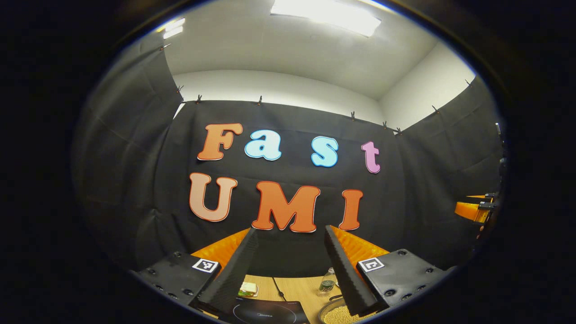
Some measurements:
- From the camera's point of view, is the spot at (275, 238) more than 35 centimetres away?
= yes
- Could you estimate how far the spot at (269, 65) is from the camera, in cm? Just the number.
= 206.9
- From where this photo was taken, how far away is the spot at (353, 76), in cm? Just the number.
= 192.8
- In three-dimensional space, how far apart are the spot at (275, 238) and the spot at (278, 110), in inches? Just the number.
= 39.0
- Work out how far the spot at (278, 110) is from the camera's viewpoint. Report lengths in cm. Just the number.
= 104.7
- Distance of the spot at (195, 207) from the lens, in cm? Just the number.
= 63.7
